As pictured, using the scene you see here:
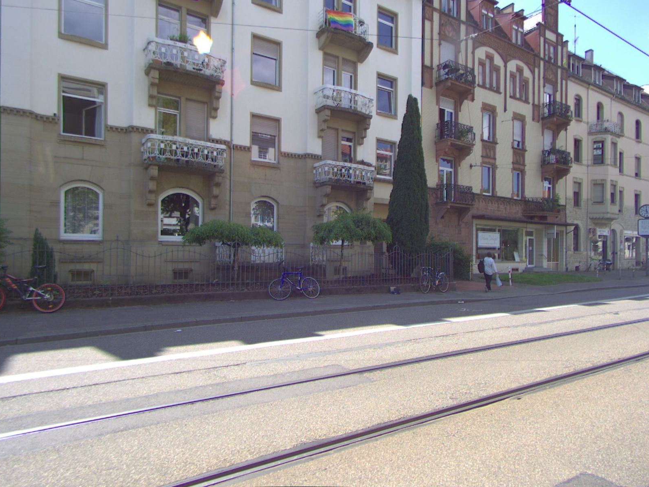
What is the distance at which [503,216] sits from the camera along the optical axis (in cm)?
2721

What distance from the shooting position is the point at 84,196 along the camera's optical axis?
14.7m

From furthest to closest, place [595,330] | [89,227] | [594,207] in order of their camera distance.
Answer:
1. [594,207]
2. [89,227]
3. [595,330]

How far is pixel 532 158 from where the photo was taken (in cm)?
3068

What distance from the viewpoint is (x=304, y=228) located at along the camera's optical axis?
19.1 m

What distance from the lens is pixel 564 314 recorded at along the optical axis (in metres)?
9.93

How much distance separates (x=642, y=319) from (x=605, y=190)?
30.8 meters

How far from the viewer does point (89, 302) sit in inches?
355

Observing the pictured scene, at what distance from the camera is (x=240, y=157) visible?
57.8 feet

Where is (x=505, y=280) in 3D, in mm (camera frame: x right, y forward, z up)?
(8674, 19731, -1703)

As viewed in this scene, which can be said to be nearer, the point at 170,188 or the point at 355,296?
the point at 355,296

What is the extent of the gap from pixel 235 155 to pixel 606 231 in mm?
35125

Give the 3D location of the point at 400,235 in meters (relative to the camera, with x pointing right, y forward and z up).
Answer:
(2.89, 15.57, 0.28)

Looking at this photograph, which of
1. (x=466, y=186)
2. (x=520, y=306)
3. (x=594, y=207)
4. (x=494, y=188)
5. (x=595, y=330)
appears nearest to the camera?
(x=595, y=330)

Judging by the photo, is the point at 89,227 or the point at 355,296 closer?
the point at 355,296

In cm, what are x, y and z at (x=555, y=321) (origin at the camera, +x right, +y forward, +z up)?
(502, 902, -163)

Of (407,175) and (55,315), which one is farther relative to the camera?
(407,175)

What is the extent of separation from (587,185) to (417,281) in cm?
2779

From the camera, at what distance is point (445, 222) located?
25.2 metres

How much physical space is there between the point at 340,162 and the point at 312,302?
964 cm

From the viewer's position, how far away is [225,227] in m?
12.4

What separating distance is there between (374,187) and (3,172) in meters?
16.1

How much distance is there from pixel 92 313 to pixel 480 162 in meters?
25.6
